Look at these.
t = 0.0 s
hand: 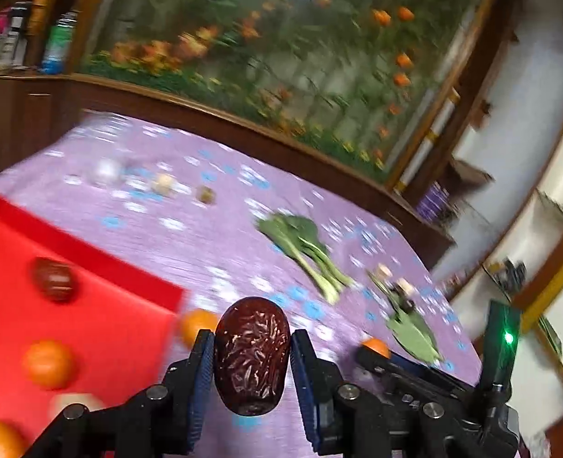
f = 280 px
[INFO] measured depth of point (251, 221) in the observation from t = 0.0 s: 43.3 centimetres
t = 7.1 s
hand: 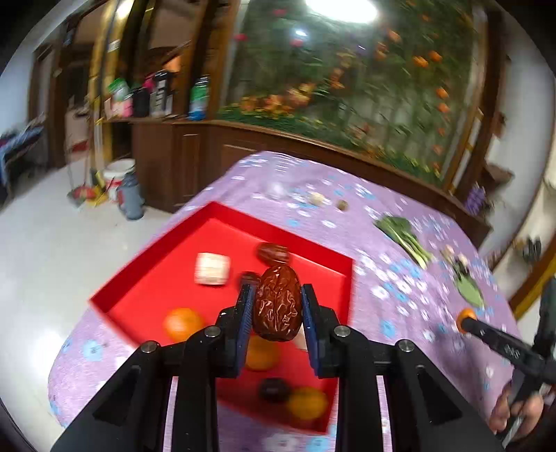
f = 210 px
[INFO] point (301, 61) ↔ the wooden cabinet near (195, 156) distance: 98.0 centimetres
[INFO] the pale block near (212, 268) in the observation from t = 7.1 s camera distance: 21.8 centimetres
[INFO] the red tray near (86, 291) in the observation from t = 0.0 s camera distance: 19.0 centimetres
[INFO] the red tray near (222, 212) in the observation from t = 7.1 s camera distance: 32.1 centimetres
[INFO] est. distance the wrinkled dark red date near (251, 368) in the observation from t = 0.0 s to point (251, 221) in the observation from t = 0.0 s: 34.4 centimetres
